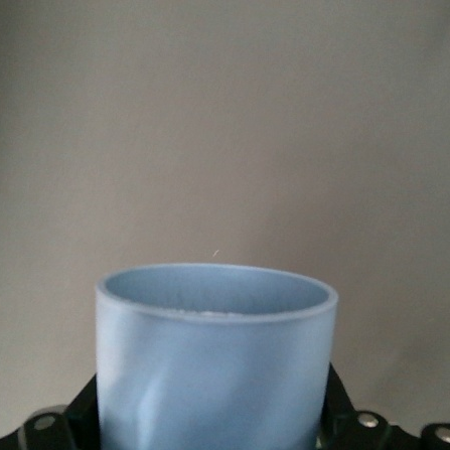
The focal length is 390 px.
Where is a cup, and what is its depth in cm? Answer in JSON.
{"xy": [213, 352], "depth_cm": 9.8}
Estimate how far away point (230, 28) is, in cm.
41.5
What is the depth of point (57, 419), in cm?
11.4
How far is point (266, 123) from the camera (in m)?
0.463
